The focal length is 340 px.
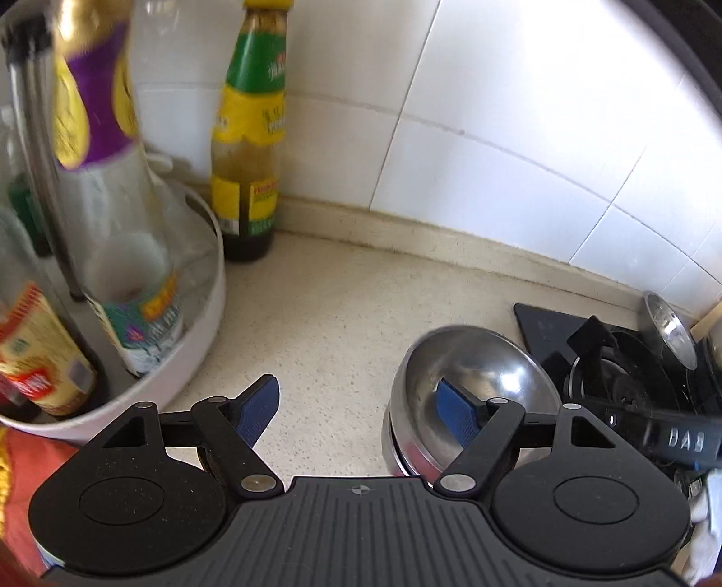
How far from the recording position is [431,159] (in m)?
0.33

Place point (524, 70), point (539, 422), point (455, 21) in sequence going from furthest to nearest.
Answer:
1. point (524, 70)
2. point (455, 21)
3. point (539, 422)

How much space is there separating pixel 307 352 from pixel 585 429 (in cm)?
24.5

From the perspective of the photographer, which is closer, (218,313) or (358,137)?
(218,313)

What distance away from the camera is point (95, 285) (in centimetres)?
12.5

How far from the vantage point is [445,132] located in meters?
0.30

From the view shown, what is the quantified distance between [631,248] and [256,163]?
21.84 inches

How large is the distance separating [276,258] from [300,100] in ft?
0.55

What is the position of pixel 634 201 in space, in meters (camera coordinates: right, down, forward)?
(0.391, -0.146, 0.347)

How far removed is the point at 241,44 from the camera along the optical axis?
17.4 centimetres

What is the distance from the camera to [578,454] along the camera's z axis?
0.06 meters

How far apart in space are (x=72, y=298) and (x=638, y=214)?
0.71 meters

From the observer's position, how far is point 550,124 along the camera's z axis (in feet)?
0.94

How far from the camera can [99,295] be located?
13.0cm

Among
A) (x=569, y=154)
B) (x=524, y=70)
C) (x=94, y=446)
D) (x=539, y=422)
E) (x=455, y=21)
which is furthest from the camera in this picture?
(x=569, y=154)

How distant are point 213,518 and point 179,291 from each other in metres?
0.22

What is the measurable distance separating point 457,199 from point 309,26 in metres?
0.25

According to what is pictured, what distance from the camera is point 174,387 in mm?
206

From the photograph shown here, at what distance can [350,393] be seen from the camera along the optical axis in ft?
0.91

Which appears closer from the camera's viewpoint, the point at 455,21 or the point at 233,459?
the point at 233,459

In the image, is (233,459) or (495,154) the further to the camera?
(495,154)

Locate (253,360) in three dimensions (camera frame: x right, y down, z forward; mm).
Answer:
(-91, 48, 275)

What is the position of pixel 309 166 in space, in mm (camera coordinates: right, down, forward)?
(-55, -146, 335)
